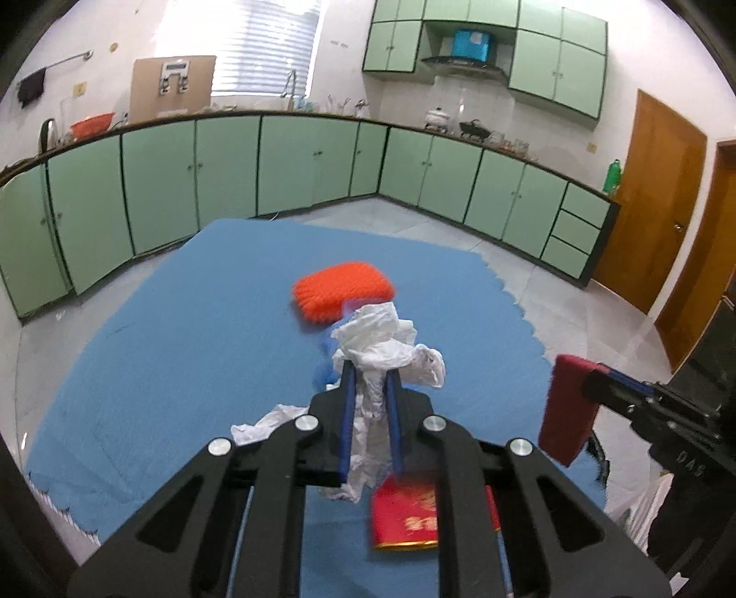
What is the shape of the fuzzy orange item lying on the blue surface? It is roughly a rectangle with rounded corners.
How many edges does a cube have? A cube has twelve edges.
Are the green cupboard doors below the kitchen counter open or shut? Shut
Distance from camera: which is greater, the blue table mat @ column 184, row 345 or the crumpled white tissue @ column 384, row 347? The blue table mat.
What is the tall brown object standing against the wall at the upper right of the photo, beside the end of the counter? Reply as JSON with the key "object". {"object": "door"}
